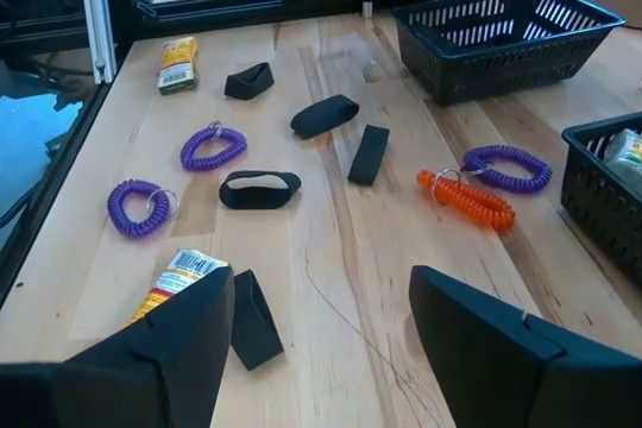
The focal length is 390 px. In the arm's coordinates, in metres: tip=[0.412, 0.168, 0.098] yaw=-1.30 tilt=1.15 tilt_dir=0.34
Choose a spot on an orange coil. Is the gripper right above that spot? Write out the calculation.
Orange coil: pixel (490, 212)
Spot straight below the gripper: (349, 406)
Gap right in the picture ≈ 0.099 m
Gap up in the picture ≈ 0.107 m
Picture right, in the arm's axes = (cos(yaw), sin(yaw)) = (cos(-1.30), sin(-1.30)) = (0.267, -0.964)
Picture up, in the arm's axes = (-sin(yaw), cos(yaw)) = (0.964, 0.267)
Move = gap right * picture right + gap up * picture up = 0.099 * (0.267, -0.964) + 0.107 * (0.964, 0.267) = (0.130, -0.067) m
New position = tip + move = (0.412, 0.168) + (0.130, -0.067) = (0.542, 0.101) m
Length of the move = sqrt(0.130^2 + (-0.067)^2) = 0.146 m
Lined up (within 0.02 m)? 0.146 >= 0.02, so no
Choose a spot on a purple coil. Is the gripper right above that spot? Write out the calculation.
Purple coil: pixel (477, 159)
Spot straight below the gripper: (349, 406)
Gap right in the picture ≈ 0.108 m
Gap up in the picture ≈ 0.159 m
Picture right, in the arm's axes = (cos(yaw), sin(yaw)) = (cos(-1.30), sin(-1.30)) = (0.267, -0.964)
Picture up, in the arm's axes = (-sin(yaw), cos(yaw)) = (0.964, 0.267)
Move = gap right * picture right + gap up * picture up = 0.108 * (0.267, -0.964) + 0.159 * (0.964, 0.267) = (0.182, -0.062) m
New position = tip + move = (0.412, 0.168) + (0.182, -0.062) = (0.594, 0.106) m
Length of the move = sqrt(0.182^2 + (-0.062)^2) = 0.192 m
Lined up (within 0.02 m)? 0.192 >= 0.02, so no
